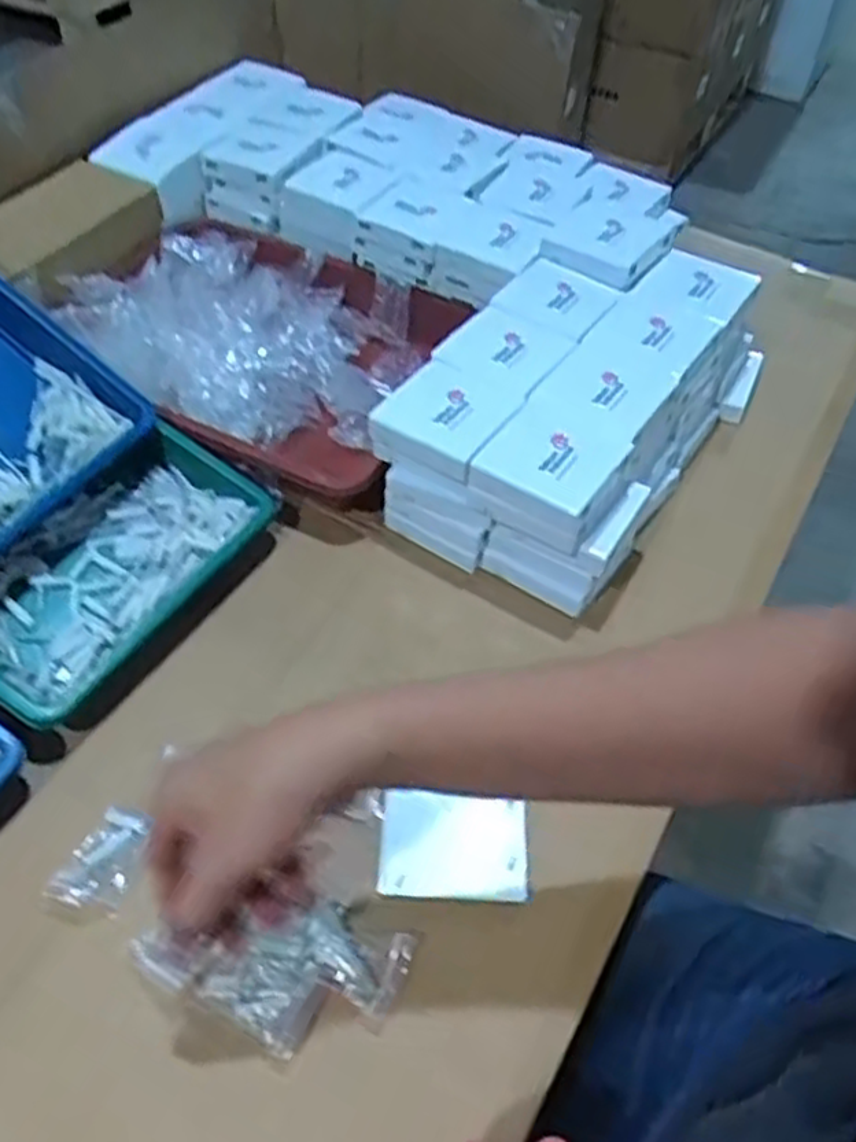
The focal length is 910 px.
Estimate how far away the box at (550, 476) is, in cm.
63.8
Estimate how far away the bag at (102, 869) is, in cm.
52.7
